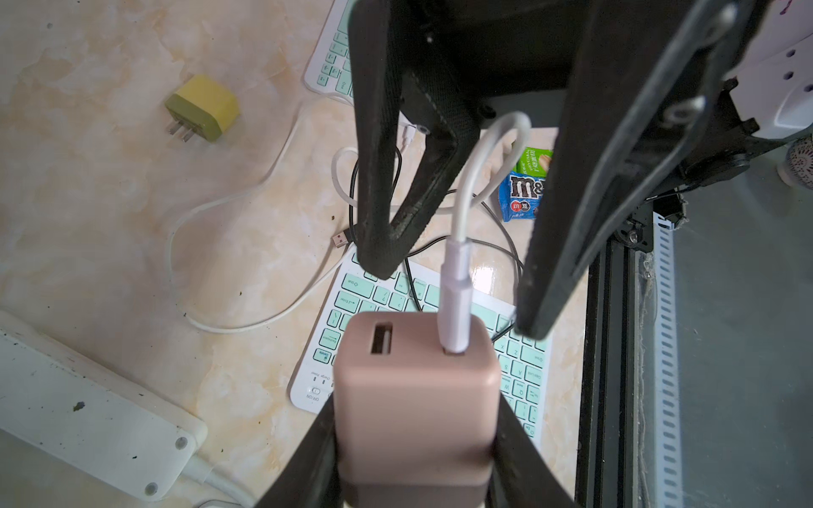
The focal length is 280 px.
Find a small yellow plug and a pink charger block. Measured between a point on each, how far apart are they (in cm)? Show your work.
Small yellow plug: at (204, 108), depth: about 26.3 cm
Pink charger block: at (413, 365), depth: about 6.6 cm
Gap across the image: about 24.0 cm
Depth gap = 26.3 - 6.6 = 19.7 cm
Distance = sqrt(gap across the image^2 + depth gap^2) = sqrt(24.0^2 + 19.7^2) = 31.0 cm
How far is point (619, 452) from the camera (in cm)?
31.3
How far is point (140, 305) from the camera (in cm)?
23.1
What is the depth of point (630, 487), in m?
0.30
